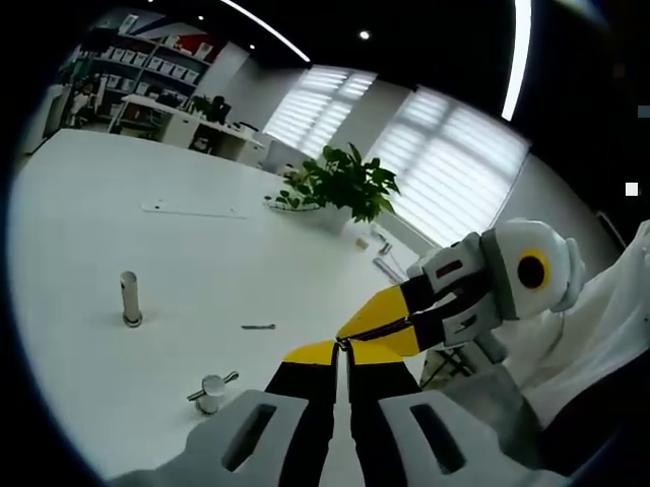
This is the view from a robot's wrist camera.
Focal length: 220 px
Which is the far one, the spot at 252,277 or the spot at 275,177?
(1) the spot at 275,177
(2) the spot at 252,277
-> (1)
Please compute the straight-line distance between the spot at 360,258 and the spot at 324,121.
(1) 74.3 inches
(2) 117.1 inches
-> (2)
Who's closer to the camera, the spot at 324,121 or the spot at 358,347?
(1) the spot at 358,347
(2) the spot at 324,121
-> (1)
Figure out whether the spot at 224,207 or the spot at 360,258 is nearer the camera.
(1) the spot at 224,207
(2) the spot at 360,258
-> (1)
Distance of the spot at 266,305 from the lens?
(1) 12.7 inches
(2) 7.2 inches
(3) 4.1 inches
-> (1)
